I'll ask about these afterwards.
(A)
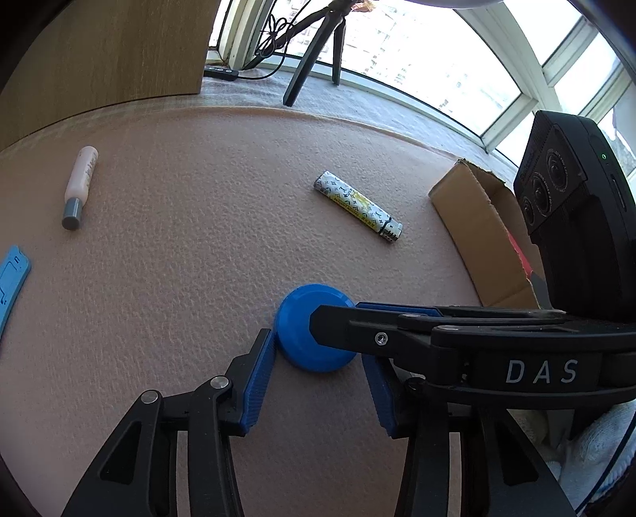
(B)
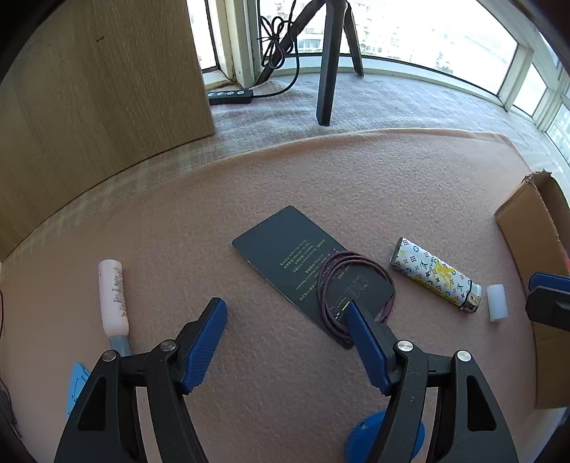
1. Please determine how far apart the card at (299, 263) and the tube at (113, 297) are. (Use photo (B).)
Roughly 13.0 cm
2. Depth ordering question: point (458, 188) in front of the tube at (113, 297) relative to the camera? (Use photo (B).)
Nope
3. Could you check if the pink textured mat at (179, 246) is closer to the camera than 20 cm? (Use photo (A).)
Yep
